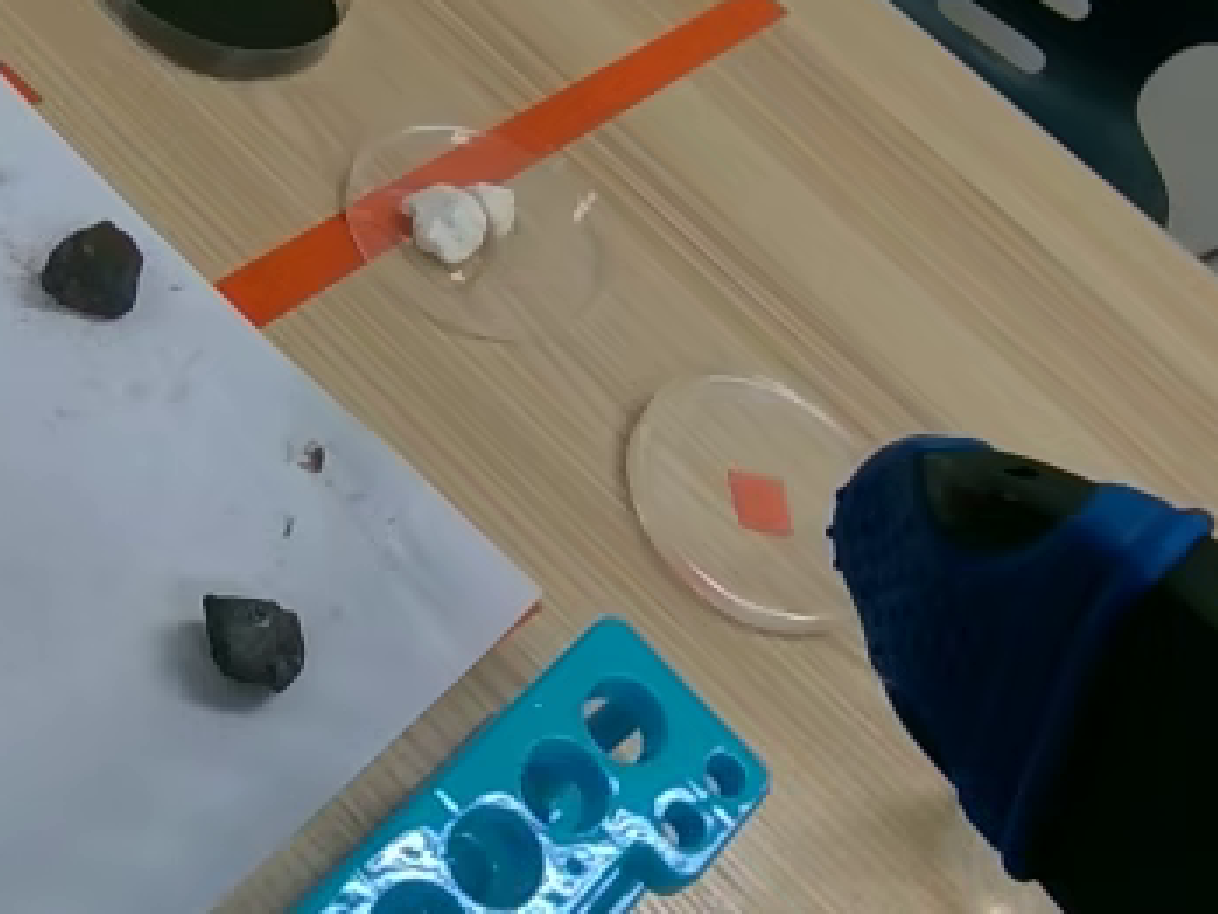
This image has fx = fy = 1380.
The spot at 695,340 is 0 millimetres above the table.
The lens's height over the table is 314 millimetres.
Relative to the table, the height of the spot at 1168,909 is 250 millimetres.
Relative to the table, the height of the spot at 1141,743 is 253 millimetres.
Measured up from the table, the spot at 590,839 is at 73 millimetres.
